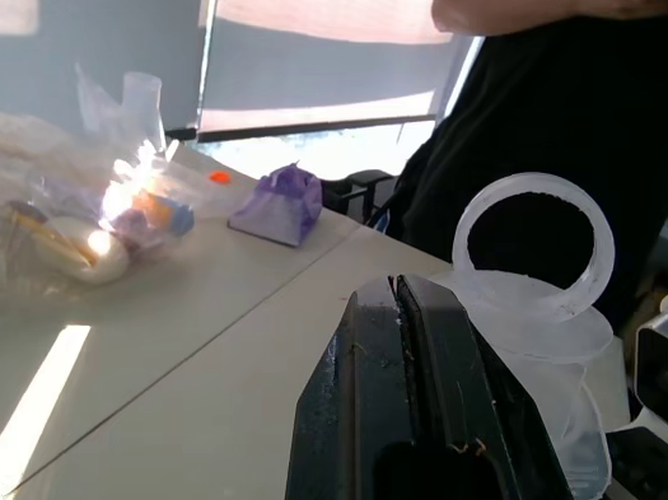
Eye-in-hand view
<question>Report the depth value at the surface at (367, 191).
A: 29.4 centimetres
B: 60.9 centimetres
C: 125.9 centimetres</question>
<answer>C: 125.9 centimetres</answer>
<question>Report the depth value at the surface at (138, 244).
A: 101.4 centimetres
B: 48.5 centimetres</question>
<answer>B: 48.5 centimetres</answer>
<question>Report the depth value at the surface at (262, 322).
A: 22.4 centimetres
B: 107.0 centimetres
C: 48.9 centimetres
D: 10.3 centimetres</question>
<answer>C: 48.9 centimetres</answer>
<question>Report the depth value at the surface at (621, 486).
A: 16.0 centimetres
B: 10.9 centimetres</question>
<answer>A: 16.0 centimetres</answer>
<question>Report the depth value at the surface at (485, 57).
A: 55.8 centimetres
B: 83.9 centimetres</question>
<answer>B: 83.9 centimetres</answer>
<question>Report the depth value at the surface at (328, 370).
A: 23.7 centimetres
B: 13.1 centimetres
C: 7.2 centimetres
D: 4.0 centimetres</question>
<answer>C: 7.2 centimetres</answer>
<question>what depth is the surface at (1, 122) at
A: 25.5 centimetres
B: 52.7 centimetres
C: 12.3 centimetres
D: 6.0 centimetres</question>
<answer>B: 52.7 centimetres</answer>
